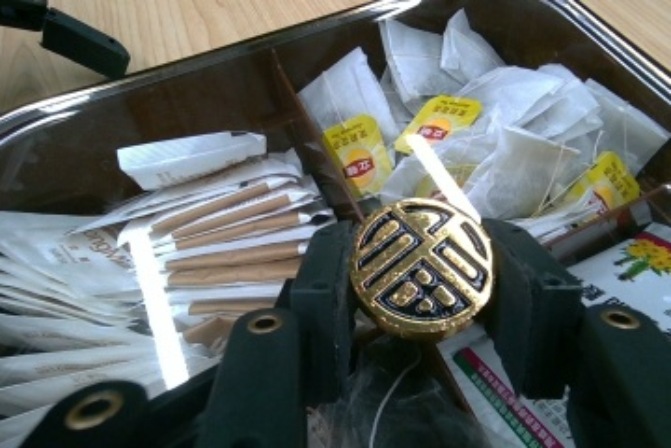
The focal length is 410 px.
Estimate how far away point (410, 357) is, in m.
0.110
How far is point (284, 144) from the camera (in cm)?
19.3
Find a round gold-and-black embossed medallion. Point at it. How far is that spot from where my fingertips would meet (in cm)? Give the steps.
Where the fingertips would meet: at (413, 247), depth ≈ 11.2 cm
Round gold-and-black embossed medallion: at (420, 267), depth ≈ 8.7 cm
Ahead = object depth - fingertip depth = 8.7 - 11.2 = -2.5 cm
Right of the fingertips ≈ 0.0 cm
Down from the fingertips ≈ 0.3 cm
Distance = sqrt(ahead^2 + right^2 + down^2) = sqrt((-2.5)^2 + 0.0^2 + 0.3^2) = 2.5 cm
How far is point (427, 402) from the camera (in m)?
0.099
